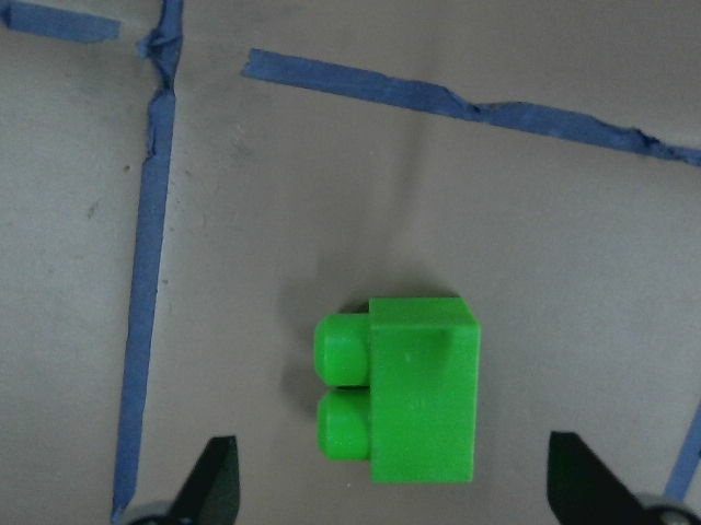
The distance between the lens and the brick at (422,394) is 178 mm.
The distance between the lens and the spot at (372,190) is 194 mm.
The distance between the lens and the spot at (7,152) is 192 mm.
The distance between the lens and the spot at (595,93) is 185 mm.
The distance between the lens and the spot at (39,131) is 190 mm.
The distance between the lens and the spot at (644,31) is 180 mm.
